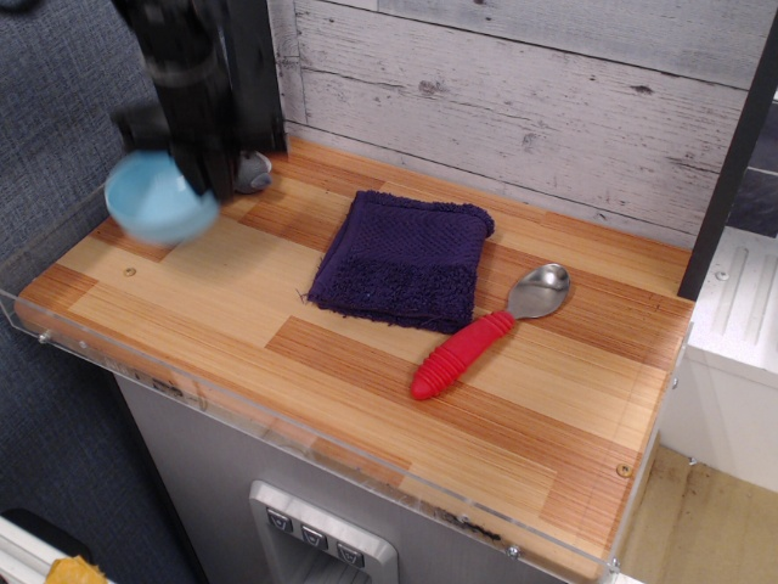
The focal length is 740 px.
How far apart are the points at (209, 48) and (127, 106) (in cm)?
7.4
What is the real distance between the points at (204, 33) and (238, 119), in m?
0.059
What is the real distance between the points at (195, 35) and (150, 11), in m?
0.025
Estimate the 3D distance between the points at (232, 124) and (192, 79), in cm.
4.5
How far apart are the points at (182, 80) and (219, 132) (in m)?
0.048
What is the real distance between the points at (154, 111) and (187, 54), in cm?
6.6
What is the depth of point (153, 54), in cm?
38.3
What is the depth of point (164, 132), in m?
0.451
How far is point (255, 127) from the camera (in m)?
0.430
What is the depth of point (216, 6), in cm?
38.5
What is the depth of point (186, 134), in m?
0.429
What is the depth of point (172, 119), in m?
0.422
